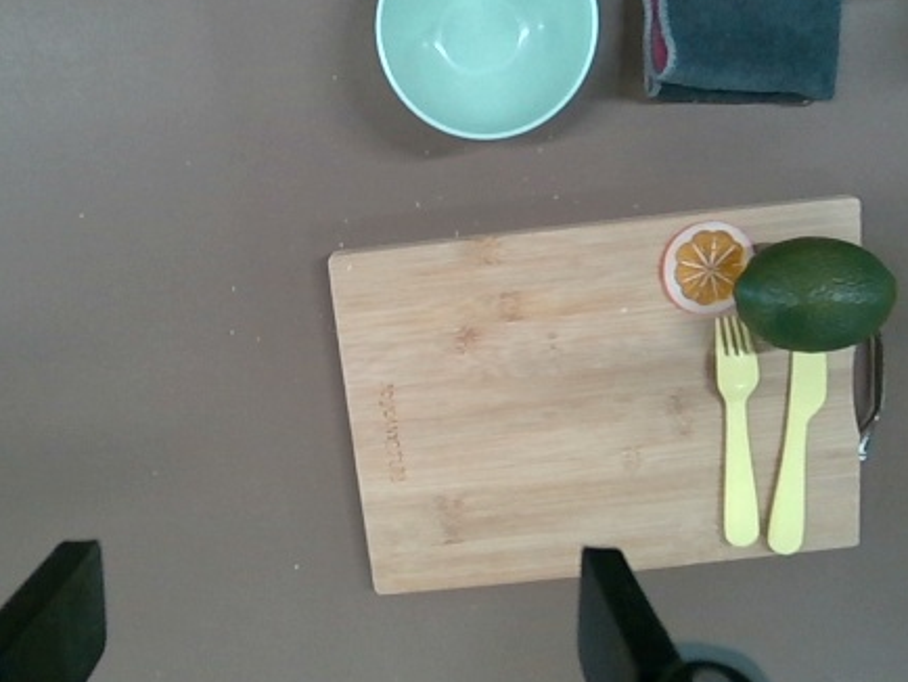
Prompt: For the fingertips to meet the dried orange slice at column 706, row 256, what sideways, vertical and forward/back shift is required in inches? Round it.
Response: 8 inches right / 1 inch up / 13 inches forward

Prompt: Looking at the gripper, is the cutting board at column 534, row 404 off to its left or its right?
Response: right

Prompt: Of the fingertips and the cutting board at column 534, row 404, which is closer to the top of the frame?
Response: the cutting board at column 534, row 404

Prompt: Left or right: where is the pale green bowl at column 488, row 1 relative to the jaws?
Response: right

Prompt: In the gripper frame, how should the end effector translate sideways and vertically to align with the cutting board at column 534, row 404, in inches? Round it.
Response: 4 inches right and 3 inches down

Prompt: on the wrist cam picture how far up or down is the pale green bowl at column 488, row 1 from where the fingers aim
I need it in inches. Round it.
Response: 7 inches up

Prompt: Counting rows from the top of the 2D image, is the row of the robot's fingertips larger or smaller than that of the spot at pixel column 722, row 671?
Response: smaller

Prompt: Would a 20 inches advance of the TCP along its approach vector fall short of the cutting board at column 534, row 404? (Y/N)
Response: N

